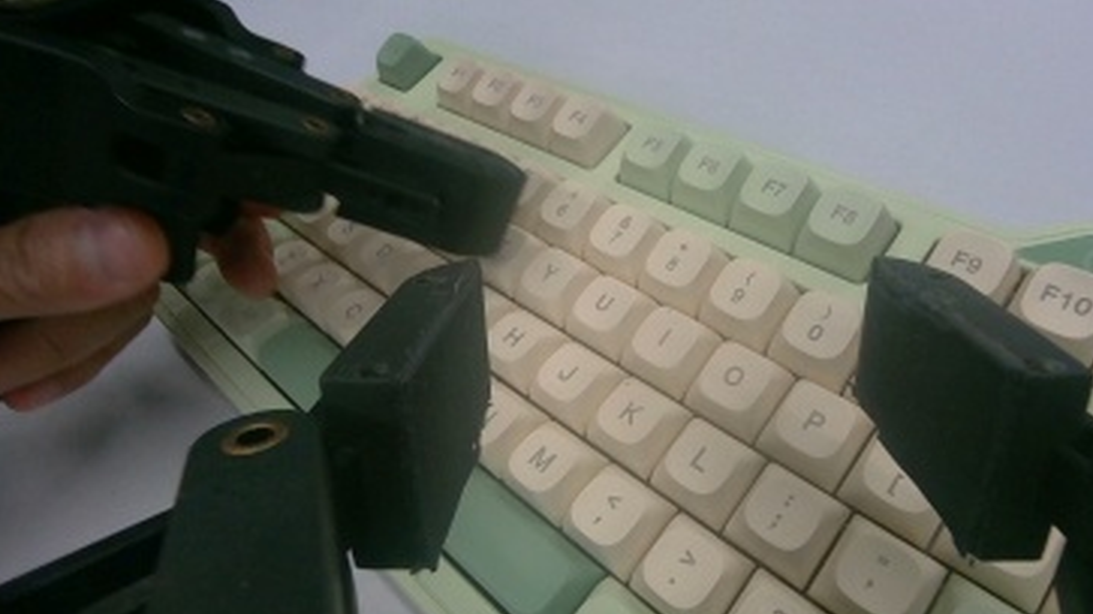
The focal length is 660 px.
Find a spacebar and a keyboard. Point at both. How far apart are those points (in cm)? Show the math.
Spacebar: pixel (510, 552), depth ~ 13.2 cm
Keyboard: pixel (697, 528), depth ~ 12.6 cm
Gap in the image plane ~ 3.8 cm
Depth gap = 13.2 - 12.6 = 0.6 cm
Total distance = sqrt(gap in the image plane**2 + depth gap**2) = sqrt(3.8**2 + 0.6**2) = 3.8 cm
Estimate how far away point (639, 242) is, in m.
0.16
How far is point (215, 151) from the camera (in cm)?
12.2
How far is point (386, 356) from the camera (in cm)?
7.3
